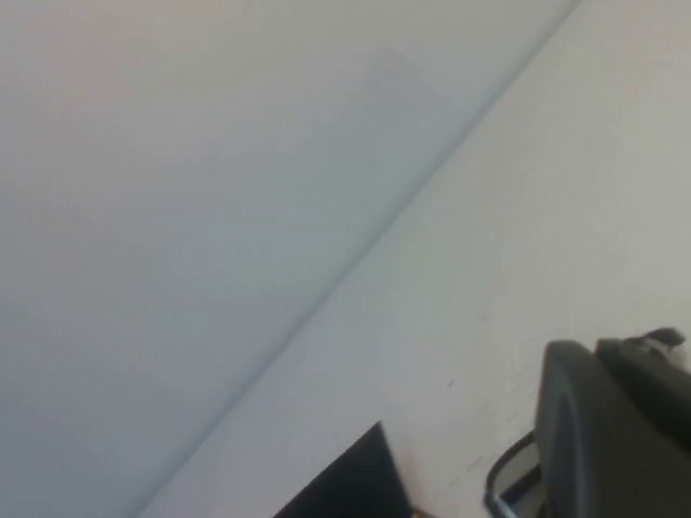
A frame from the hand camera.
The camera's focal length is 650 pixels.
Query: So how far is pixel x=469, y=297 from pixel x=459, y=477? [cm]
Result: Around 18 centimeters.
Query: Where along the depth axis is pixel x=263, y=412, counting from the camera? [cm]
Result: Estimated at 87 centimeters.
Query: What's the range from the camera to pixel x=211, y=409? [cm]
Result: About 91 centimeters.
Query: Pixel x=513, y=207 — depth? [cm]
Result: Close to 61 centimeters.
Query: Pixel x=469, y=297 or pixel x=594, y=453: which one is nearer the camera?
Result: Pretty sure it's pixel x=594, y=453.
Query: How much distance separates the camera from pixel x=459, y=477? [cm]
Result: Estimated at 47 centimeters.
